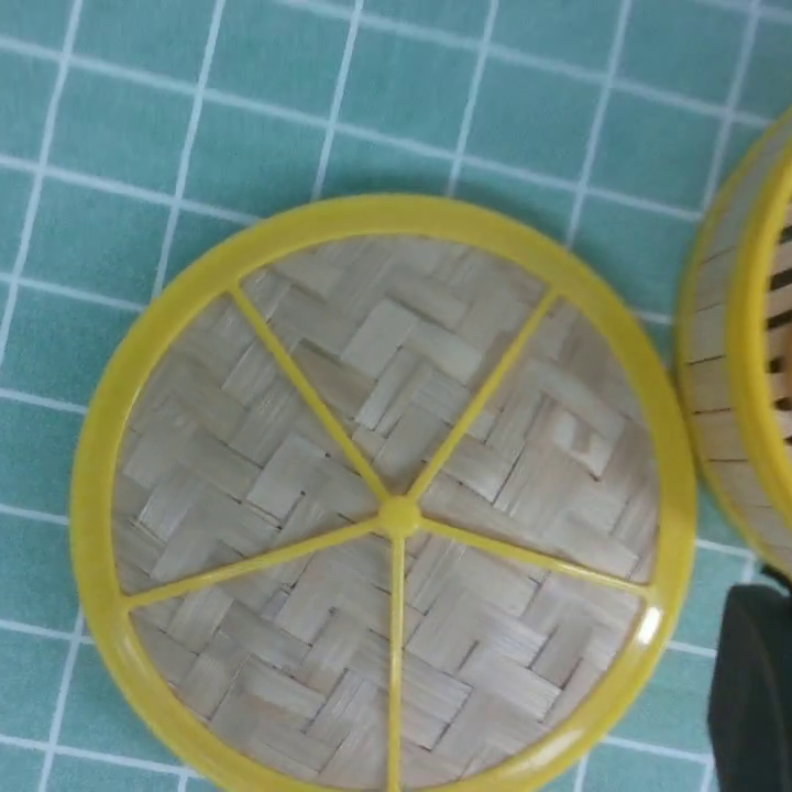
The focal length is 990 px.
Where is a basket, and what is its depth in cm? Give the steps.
Position in the image: (383, 463)
Opposite edges: (72, 495), (693, 491)
Size in the image = √((693 - 72)² + (495 - 491)²) = 621 px
Real size ≈ 22.1 cm
Distance = focal length · real size / size in the image = 990 · 22.1 / 621 = 35.2 cm
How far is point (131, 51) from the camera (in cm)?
36.5
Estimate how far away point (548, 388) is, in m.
0.350
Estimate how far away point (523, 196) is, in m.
0.377
